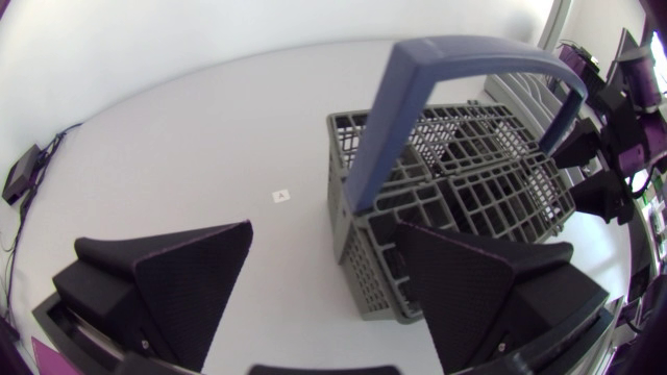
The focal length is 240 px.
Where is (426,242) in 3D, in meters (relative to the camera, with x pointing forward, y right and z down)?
(0.080, 0.039, 0.027)

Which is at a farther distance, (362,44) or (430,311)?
(362,44)

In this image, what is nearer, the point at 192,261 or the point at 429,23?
the point at 192,261

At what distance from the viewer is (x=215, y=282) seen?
6.9 centimetres

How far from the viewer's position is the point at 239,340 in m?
0.171

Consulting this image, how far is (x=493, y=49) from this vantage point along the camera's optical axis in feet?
0.211

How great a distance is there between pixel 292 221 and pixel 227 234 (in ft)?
0.569

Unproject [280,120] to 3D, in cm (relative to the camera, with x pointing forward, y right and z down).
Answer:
(34.7, -6.4, -7.5)

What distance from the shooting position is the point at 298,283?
0.211 m

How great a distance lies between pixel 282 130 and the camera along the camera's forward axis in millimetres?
333

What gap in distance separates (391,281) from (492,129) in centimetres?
16.8

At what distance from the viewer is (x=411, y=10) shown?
528 mm

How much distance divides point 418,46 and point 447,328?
0.095 meters

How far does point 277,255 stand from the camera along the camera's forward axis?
0.227 m

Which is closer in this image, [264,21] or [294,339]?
[294,339]

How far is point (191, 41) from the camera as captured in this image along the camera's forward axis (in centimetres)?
40.4

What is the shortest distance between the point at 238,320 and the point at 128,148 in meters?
0.342

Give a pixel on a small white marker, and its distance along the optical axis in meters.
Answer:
(279, 196), 0.270 meters
